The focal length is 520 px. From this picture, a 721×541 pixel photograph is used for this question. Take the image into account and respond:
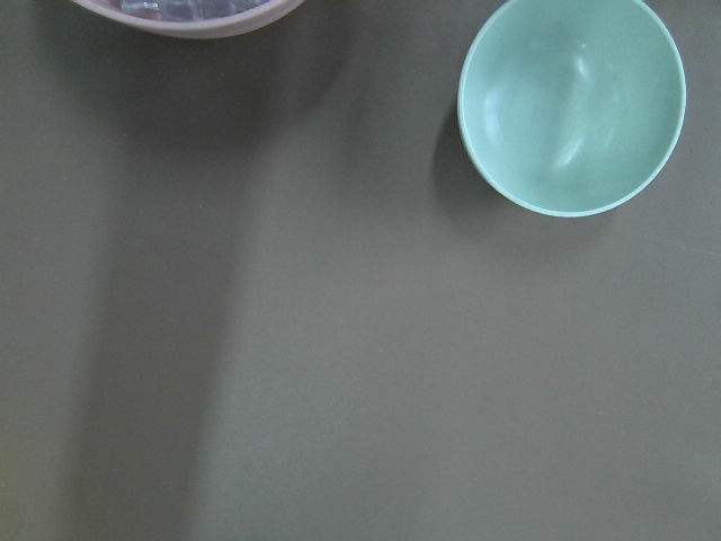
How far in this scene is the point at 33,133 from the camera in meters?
0.340

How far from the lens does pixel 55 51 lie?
335 millimetres

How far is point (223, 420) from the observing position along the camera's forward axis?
1.212 ft

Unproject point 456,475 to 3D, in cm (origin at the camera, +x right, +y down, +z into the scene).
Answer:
(7.0, 15.2, 38.4)

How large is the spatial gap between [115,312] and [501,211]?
27.6 cm

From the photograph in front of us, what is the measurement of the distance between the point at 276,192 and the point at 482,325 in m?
0.173

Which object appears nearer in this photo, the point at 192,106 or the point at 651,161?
the point at 651,161

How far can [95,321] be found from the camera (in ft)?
1.168

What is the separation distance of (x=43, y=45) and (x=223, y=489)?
0.324 metres

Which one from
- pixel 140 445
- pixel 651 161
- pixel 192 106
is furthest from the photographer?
pixel 140 445

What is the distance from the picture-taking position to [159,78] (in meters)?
0.341

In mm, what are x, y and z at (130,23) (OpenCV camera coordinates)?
(-114, -121, 255)

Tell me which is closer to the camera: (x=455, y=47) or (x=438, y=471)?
(x=455, y=47)

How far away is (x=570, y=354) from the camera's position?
37.9 centimetres

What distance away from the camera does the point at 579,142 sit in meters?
0.352

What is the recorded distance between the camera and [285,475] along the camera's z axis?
37.7cm

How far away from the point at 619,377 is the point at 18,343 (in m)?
0.426

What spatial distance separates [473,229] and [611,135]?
0.350 feet

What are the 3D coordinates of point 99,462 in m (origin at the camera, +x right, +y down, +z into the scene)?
(-0.185, 0.137, 0.367)

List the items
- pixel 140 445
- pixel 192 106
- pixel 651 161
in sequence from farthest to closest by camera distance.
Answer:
pixel 140 445 > pixel 192 106 > pixel 651 161

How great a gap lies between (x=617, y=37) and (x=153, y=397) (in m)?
0.388

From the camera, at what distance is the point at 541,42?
34.1 cm

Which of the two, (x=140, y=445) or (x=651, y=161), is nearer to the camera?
(x=651, y=161)
